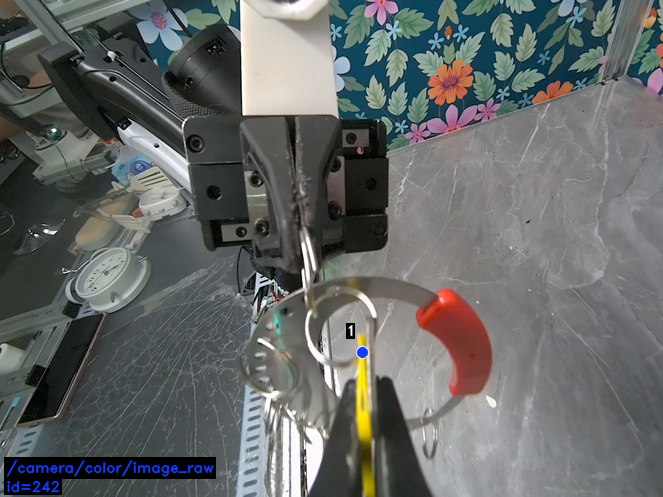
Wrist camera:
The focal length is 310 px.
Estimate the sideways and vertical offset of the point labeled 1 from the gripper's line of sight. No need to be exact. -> 0 mm to the left, 17 mm up
